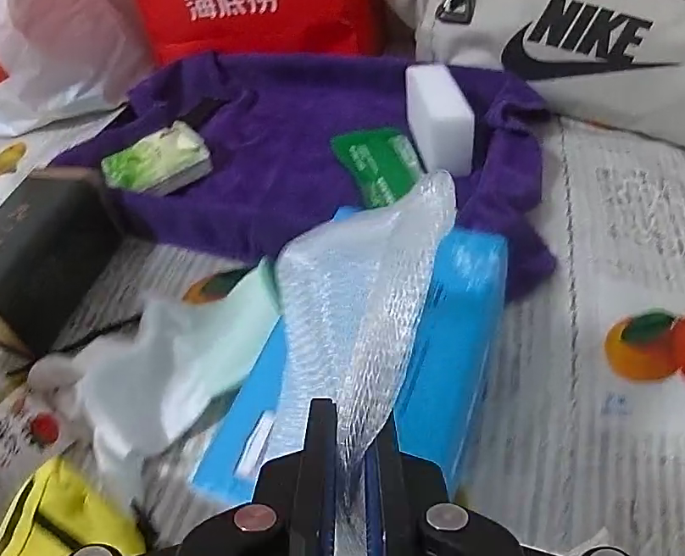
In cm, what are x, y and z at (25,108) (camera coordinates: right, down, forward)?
(-34.8, -18.5, 47.4)

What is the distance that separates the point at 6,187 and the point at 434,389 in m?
0.48

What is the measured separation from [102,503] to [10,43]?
45.2 cm

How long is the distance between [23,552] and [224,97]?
41.4cm

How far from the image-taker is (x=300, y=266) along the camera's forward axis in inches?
5.97

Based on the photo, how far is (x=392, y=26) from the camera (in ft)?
1.69

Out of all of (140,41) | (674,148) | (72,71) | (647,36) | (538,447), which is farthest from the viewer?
(140,41)

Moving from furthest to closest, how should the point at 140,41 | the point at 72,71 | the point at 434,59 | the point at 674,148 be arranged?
the point at 140,41, the point at 72,71, the point at 434,59, the point at 674,148

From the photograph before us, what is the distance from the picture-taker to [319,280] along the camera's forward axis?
0.482ft

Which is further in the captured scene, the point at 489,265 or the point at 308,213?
the point at 308,213

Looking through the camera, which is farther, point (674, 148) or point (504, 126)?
point (674, 148)

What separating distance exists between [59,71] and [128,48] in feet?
0.27

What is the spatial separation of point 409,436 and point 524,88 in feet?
0.97

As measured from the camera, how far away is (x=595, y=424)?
22.4 centimetres

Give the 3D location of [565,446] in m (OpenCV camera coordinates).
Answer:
(0.105, 0.079, 0.220)

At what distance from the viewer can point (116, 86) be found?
499 mm

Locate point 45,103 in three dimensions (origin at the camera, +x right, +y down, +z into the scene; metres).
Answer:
(-0.320, -0.187, 0.474)

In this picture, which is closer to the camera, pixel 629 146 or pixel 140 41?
pixel 629 146

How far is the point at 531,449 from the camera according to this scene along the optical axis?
22.3cm

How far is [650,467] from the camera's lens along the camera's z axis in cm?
20.4

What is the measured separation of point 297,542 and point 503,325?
0.711ft

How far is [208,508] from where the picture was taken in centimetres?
22.5

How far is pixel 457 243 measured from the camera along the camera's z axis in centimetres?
23.4
